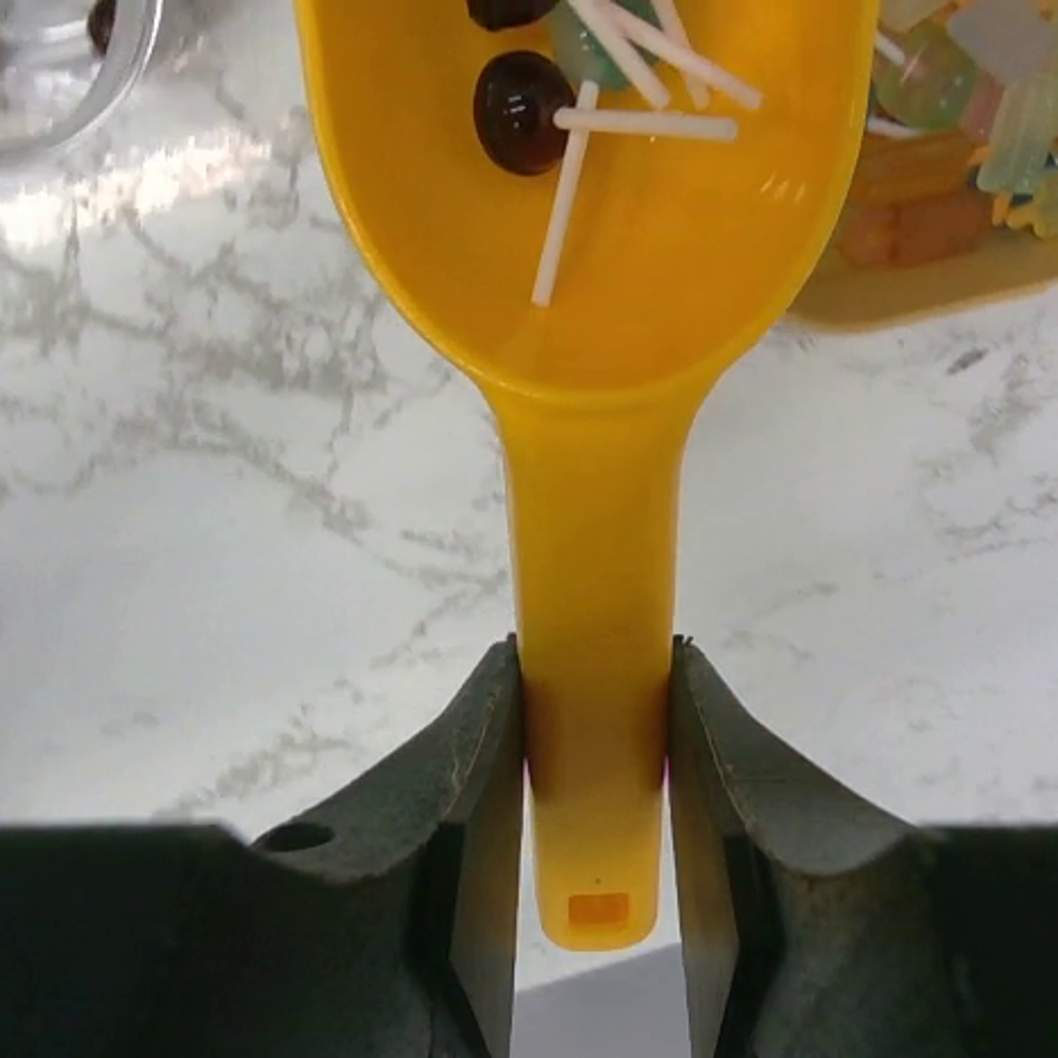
The actual distance between the scoop near (696,239) and the dark candy near (519,91) is close to 2.5 cm.
Taking its longest dimension, the dark candy near (519,91) measures about 1.3 cm.
